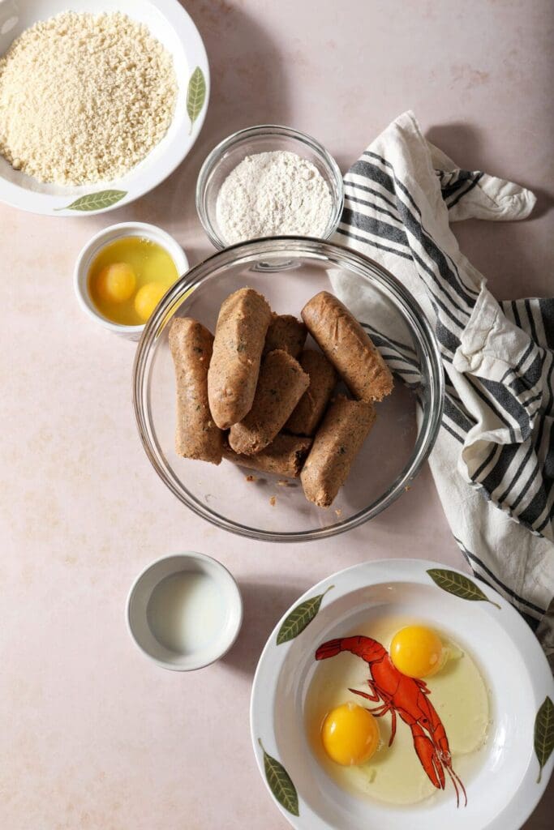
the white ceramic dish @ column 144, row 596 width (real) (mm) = 90
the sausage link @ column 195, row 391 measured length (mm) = 104
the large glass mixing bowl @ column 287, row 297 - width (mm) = 235
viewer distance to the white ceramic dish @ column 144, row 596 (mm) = 934
